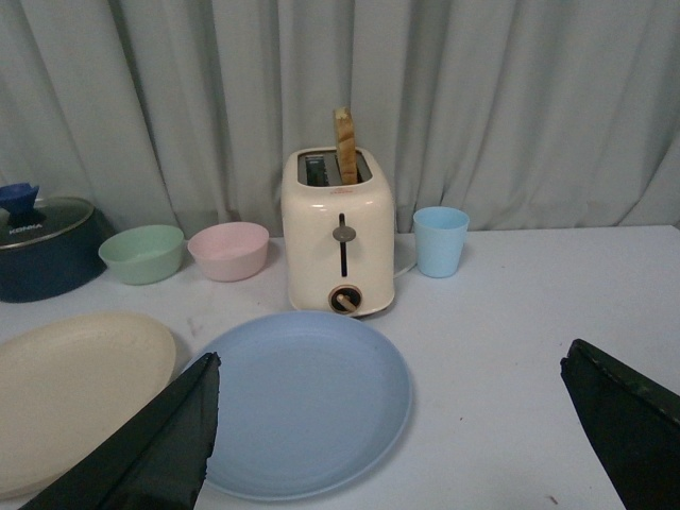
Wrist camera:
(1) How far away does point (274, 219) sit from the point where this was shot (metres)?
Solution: about 0.700m
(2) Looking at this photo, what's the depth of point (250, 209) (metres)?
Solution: about 0.683m
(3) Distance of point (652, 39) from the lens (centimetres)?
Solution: about 55.8cm
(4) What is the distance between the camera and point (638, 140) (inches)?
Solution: about 25.0in
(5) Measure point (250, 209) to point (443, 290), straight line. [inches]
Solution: about 12.9in
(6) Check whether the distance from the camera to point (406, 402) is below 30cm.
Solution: no
